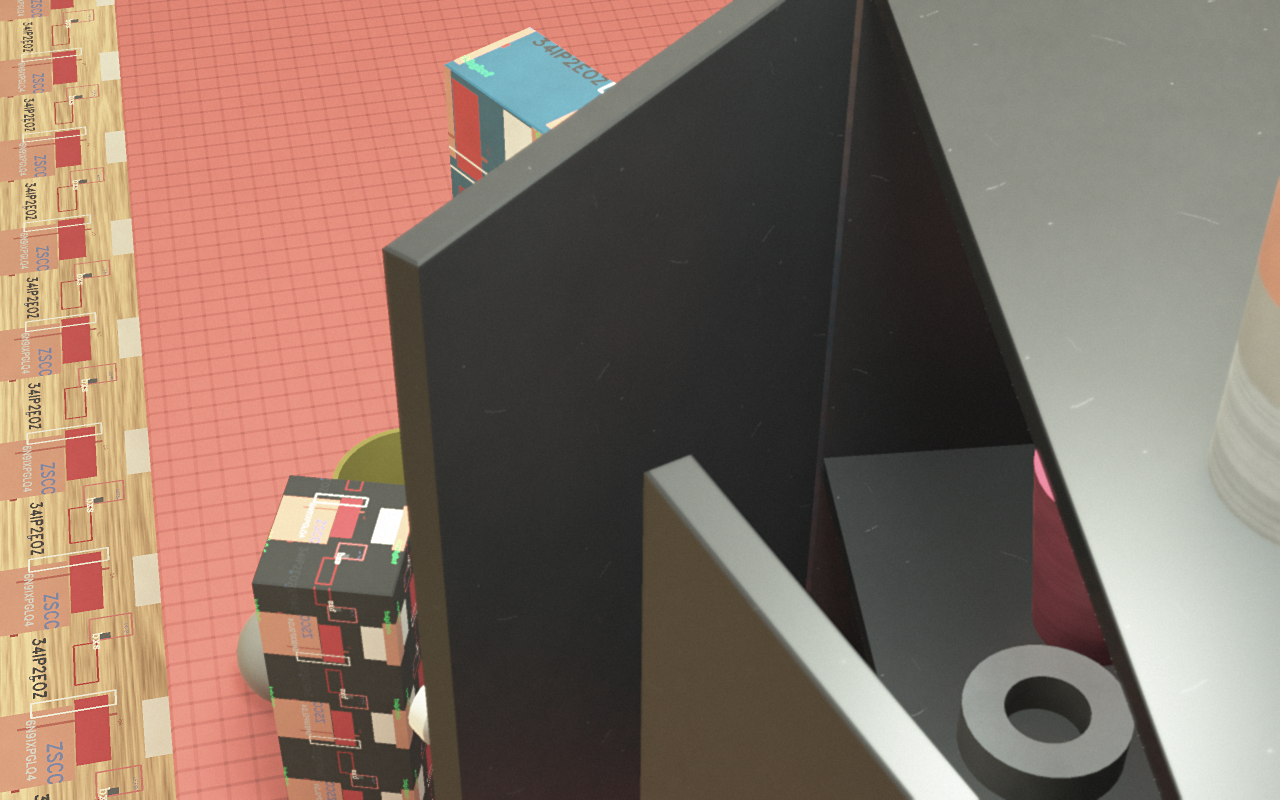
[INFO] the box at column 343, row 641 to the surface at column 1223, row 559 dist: 50.4 cm
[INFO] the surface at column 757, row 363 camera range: 80.4 cm
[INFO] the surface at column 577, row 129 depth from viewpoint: 64.1 cm
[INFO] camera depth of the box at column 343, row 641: 92.3 cm
